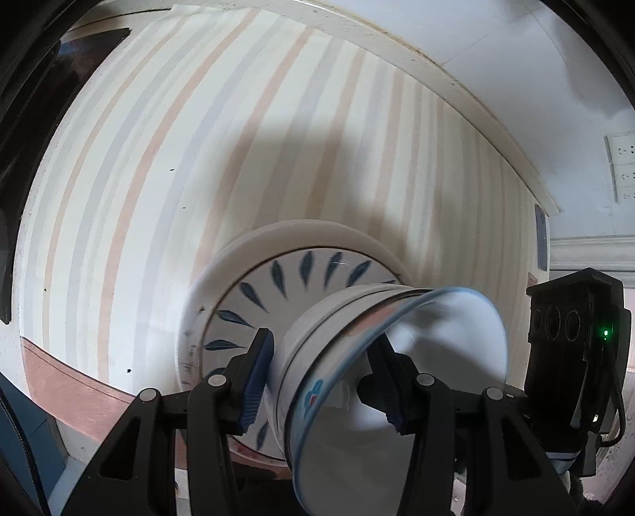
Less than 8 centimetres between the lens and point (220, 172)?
no
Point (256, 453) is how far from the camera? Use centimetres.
From where the picture was taken, point (256, 453) is about 15 centimetres away.
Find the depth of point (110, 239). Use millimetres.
From where the picture was taken, point (110, 239) is about 150 millimetres away.
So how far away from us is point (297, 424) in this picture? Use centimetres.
Point (297, 424) lies at roughly 7 centimetres from the camera.
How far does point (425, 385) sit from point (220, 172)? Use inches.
Measured point to point, point (220, 172) and point (425, 385) are 8 inches apart.
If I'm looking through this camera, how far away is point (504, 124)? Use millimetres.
Point (504, 124) appears at a camera distance of 283 millimetres.
